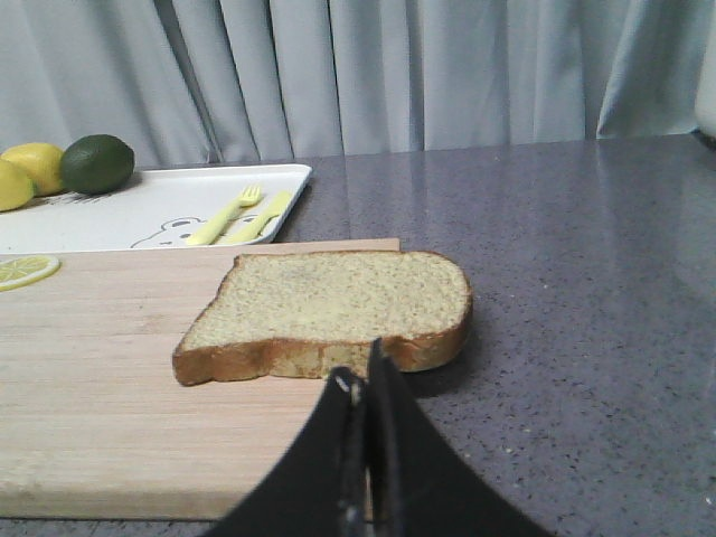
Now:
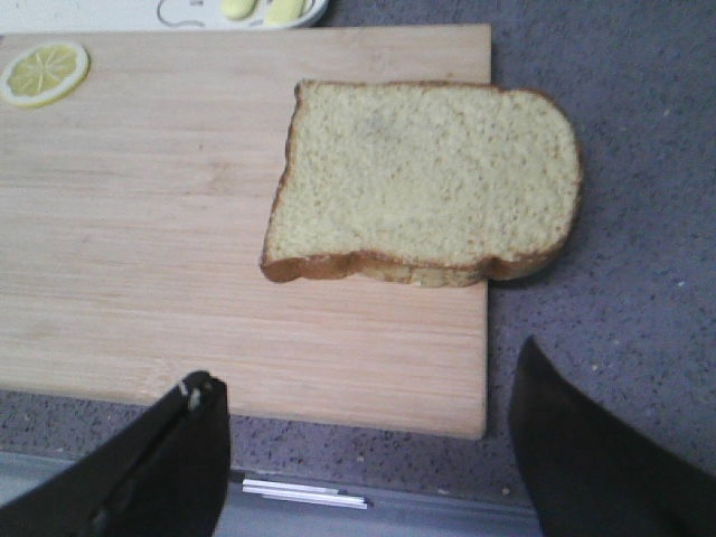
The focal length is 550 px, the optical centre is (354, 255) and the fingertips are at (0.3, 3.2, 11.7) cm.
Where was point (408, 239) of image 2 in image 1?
[319, 330]
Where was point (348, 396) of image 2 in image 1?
[242, 468]
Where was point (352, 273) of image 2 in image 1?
[265, 373]
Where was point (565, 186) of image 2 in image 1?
[457, 297]
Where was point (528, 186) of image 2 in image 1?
[425, 298]
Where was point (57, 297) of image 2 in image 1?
out of view
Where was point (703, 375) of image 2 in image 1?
[617, 450]
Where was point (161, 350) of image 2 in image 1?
[43, 444]
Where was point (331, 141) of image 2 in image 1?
[259, 282]
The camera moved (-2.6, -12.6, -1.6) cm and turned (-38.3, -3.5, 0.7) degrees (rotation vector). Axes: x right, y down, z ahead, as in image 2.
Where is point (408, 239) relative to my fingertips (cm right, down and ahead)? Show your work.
In image 1: (319, 330)
Lens distortion: small
Corrected for the turn = (319, 330) rotated by (38.3, 3.5, -0.7) degrees = (350, -69)
Disparity in y = -69 - 239 = -308 px
Pixels from centre = -69 - 255 = -324 px
Depth = (focal length · move down - pixels from centre · move ahead) / disparity = (550 · (-12.6) - (-324) · (-1.6)) / (-308) = (-6930 - 518.4) / (-308) = -7448.4 / (-308) = 24.2 cm
Right of the camera = (x - centre x) · depth / focal length = (408 - 354) · 24.2 / 550 = 2.4 cm
Down from the camera = (y - centre y) · depth / focal length = (239 - 255) · 24.2 / 550 = -0.7 cm
Offset = (right, down, depth) - fingertips = (2.4, -0.7, 24.2) - (0.3, 3.2, 11.7) = (2.1, -3.9, 12.5) cm
Would the fingertips close on that exact spot? no
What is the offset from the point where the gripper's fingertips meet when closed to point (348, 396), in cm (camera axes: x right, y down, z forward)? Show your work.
In image 1: (242, 468)
Lens distortion: small
Corrected for the turn = (242, 468) rotated by (38.3, 3.5, -0.7) degrees = (280, 86)
Disparity in y = 86 - 396 = -310 px
Pixels from centre = 86 - 255 = -169 px
Depth = (focal length · move down - pixels from centre · move ahead) / disparity = (550 · (-12.6) - (-169) · (-1.6)) / (-310) = (-6930 - 270.4) / (-310) = -7200.4 / (-310) = 23.2 cm
Right of the camera = (x - centre x) · depth / focal length = (348 - 354) · 23.2 / 550 = -0.3 cm
Down from the camera = (y - centre y) · depth / focal length = (396 - 255) · 23.2 / 550 = 5.9 cm
Offset = (right, down, depth) - fingertips = (-0.3, 5.9, 23.2) - (0.3, 3.2, 11.7) = (-0.6, 2.7, 11.5) cm
Would the fingertips close on that exact spot? no
